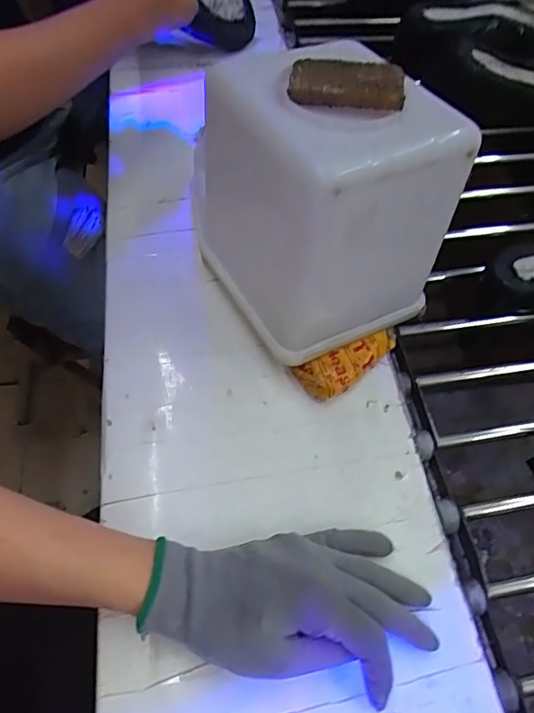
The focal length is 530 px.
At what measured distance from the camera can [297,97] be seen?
1.040ft

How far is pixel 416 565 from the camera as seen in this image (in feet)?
1.159

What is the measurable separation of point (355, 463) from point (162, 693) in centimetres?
19.0

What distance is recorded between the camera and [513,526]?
0.557m

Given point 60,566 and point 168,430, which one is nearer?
point 60,566

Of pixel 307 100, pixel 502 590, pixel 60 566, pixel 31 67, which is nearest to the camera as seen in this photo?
pixel 60 566

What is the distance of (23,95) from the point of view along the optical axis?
487mm

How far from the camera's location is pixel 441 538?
36.4 centimetres

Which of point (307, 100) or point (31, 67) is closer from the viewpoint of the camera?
point (307, 100)

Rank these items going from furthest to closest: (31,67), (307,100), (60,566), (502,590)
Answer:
(31,67) → (502,590) → (307,100) → (60,566)

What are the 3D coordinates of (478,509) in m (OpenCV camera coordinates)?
(0.167, 0.121, 0.417)

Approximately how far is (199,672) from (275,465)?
0.137 m

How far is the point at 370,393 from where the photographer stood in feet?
1.377

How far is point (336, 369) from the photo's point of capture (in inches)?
16.12

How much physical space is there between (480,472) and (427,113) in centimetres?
39.6

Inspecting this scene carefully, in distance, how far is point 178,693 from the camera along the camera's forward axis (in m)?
0.306

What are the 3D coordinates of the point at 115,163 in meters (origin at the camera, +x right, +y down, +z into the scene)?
(-0.159, -0.202, 0.555)

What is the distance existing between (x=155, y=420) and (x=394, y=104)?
0.876 feet

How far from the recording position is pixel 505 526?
0.557 metres

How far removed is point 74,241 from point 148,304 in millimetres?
215

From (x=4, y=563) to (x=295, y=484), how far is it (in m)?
0.186

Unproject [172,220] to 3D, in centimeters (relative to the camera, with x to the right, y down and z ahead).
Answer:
(-9.1, -13.1, 50.9)

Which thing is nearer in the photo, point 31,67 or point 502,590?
point 502,590
